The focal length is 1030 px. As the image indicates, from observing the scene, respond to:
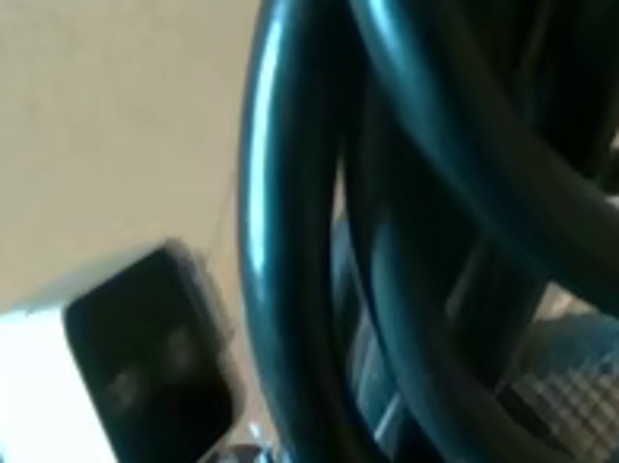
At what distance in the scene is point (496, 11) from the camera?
0.064 meters

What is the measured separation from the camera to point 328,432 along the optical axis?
74mm

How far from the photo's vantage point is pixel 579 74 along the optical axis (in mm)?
69

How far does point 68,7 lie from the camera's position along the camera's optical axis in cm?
57.8

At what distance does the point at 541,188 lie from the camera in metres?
0.063

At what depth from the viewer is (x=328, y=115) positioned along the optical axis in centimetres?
6.7

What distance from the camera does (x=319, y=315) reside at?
72 mm

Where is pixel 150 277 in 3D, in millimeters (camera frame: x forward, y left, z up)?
(209, 31, -9)

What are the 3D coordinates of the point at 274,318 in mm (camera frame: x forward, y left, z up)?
(71, 2, -6)

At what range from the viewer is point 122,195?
774mm

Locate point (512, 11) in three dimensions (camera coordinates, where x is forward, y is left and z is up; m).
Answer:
(0.065, -0.013, 0.014)

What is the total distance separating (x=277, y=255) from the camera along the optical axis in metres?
0.070
